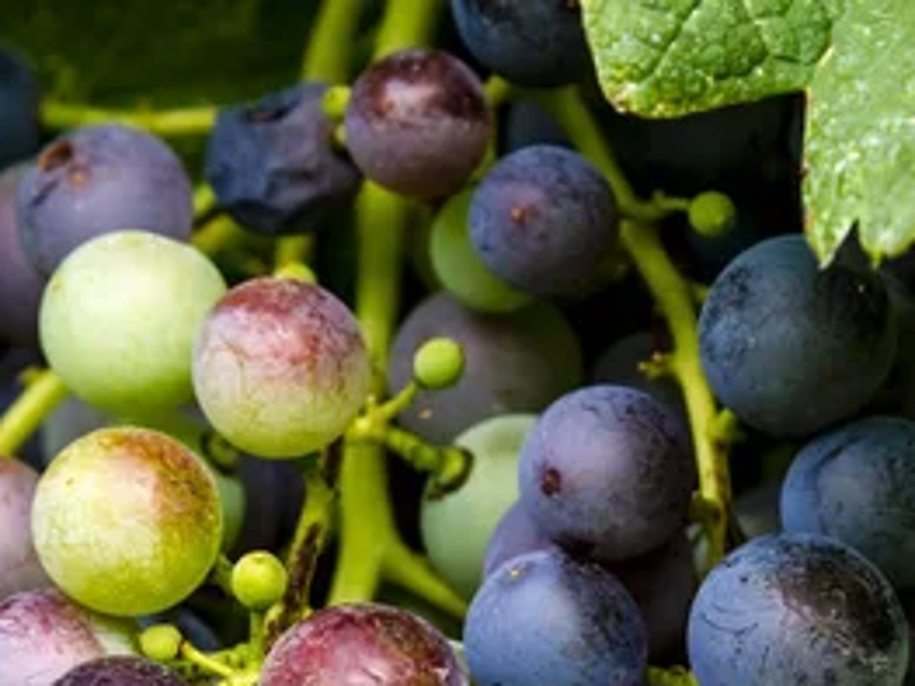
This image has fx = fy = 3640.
Prompt: What's the unripe green grape at pixel 126,520's width? Use a full sentence.
Response: The width of the unripe green grape at pixel 126,520 is 1.2 cm.

Prompt: Please compute the straight-line distance between the unripe green grape at pixel 126,520 and the grape stem at pixel 669,311. Use a full sentence.
Response: The distance of the unripe green grape at pixel 126,520 from the grape stem at pixel 669,311 is about 4.3 cm.

Prompt: Guess how far the unripe green grape at pixel 126,520 is from the lens. Use a full sentence.
Response: The unripe green grape at pixel 126,520 sits 22.8 cm from the camera.

